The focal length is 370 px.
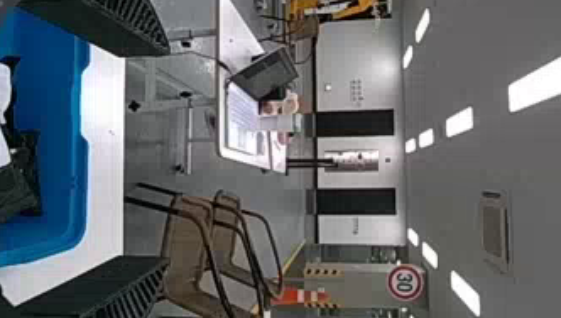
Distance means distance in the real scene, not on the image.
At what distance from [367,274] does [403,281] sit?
10.943 ft

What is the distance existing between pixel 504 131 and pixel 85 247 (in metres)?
4.11

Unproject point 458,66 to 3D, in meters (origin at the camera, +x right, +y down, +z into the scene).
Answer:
(2.583, -1.334, 5.119)

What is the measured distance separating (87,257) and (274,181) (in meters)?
5.12

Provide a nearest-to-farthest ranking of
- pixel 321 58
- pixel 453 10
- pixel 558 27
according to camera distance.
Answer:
1. pixel 558 27
2. pixel 453 10
3. pixel 321 58

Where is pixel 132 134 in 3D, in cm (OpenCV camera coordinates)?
(-77.7, -13.1, 198.9)

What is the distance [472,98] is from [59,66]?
5045 millimetres

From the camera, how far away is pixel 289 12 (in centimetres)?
634.3

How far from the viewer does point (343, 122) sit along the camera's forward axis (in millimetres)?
8963

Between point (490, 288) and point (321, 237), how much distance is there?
596.3cm

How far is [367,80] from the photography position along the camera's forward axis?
338.93 inches

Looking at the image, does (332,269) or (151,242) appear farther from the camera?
(332,269)

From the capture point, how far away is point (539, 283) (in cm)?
303.2

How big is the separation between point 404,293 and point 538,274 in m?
1.86

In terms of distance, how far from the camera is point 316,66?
8.71 meters

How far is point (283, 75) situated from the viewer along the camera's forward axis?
1522 millimetres

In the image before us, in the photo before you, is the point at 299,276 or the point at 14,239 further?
the point at 299,276

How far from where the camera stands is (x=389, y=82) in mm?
8541

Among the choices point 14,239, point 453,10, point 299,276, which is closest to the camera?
point 14,239

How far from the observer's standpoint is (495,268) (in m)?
3.98

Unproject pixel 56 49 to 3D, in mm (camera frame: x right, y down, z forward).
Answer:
(-250, -122, 423)

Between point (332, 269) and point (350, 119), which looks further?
point (350, 119)

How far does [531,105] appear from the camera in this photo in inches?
121.12
